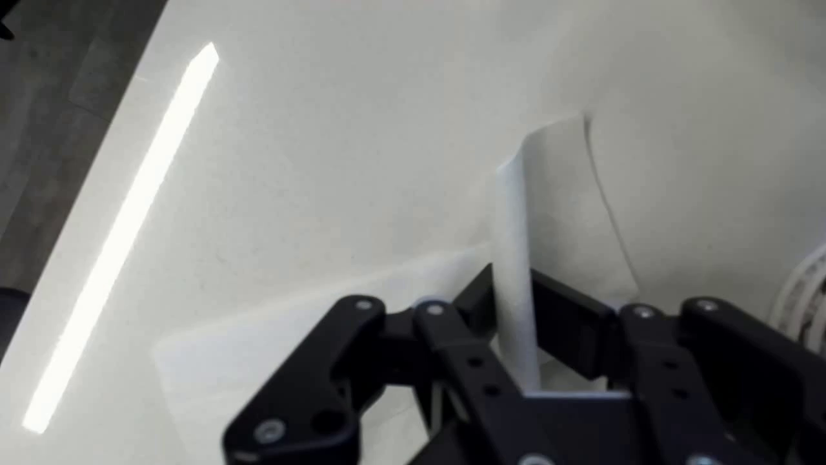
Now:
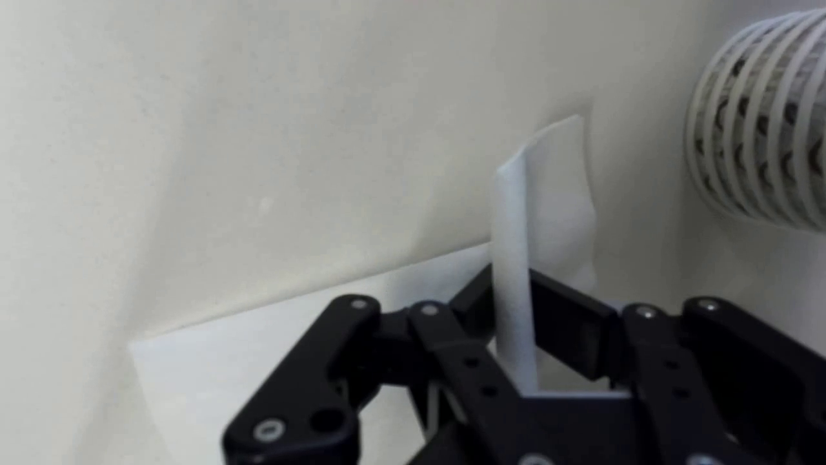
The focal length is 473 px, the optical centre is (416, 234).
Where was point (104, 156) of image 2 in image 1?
[163, 319]
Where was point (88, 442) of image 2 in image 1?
out of view
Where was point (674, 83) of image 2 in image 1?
[747, 283]
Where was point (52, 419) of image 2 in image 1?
out of view
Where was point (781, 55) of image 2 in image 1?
out of view
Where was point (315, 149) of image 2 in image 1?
hidden
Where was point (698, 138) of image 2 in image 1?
hidden
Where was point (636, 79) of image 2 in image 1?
[695, 276]
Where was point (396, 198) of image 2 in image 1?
hidden
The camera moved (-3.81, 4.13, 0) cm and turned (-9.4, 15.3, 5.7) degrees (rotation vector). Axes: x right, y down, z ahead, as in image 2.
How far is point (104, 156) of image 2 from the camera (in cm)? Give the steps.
In image 1: (163, 319)
Lens distortion: small
Without the rotation = (163, 319) rotated by (9.4, -15.3, -5.7) degrees = (-14, 286)
Parallax in y = 286 - 156 = 130 px
Pixels from centre = 286 - 234 = 52 px
Depth = (focal length * move down - pixels from centre * move ahead) / parallax = (473 * 4.13 - 52 * 0) / 130 = (1953.49 - 0) / 130 = 1953.49 / 130 = 15.0 cm
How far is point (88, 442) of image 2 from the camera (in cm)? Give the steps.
In image 1: out of view, so can't triangulate
Depth ~ 17.0 cm
